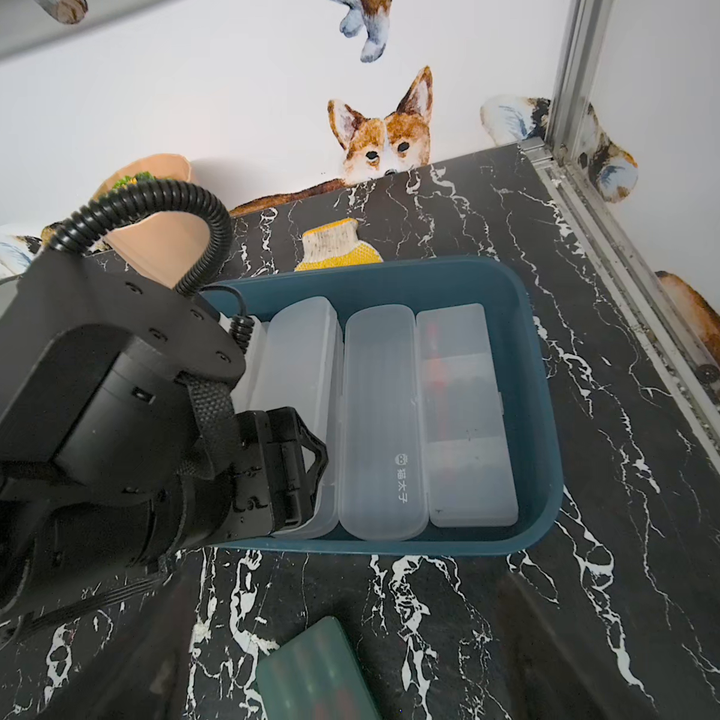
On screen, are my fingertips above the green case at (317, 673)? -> Yes.
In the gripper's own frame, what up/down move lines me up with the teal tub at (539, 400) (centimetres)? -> Move the gripper 6.8cm down.
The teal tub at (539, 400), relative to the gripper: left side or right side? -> Pretty sure it's right.
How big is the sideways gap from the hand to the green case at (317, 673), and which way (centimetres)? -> 2.2cm left, approximately.
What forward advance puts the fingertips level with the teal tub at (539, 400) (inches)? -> About 7.7in along the axis.
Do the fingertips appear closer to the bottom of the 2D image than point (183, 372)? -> Yes.
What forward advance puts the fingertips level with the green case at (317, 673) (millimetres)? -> 101mm.
